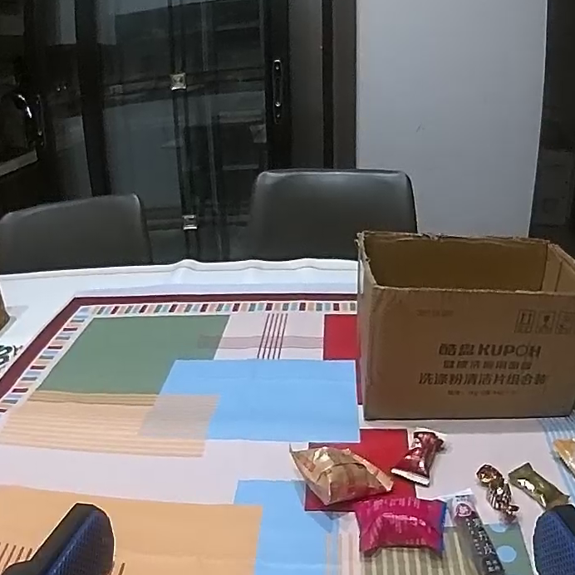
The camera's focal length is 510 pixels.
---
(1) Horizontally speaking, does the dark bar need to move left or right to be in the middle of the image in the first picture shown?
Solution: left
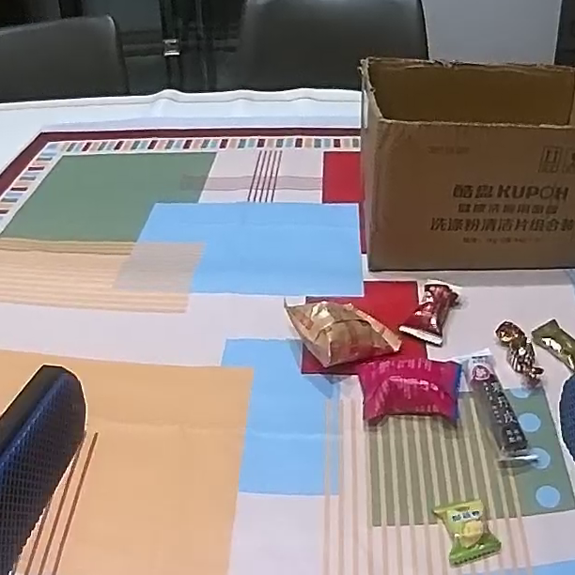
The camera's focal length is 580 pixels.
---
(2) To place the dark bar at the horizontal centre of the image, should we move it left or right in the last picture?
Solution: left
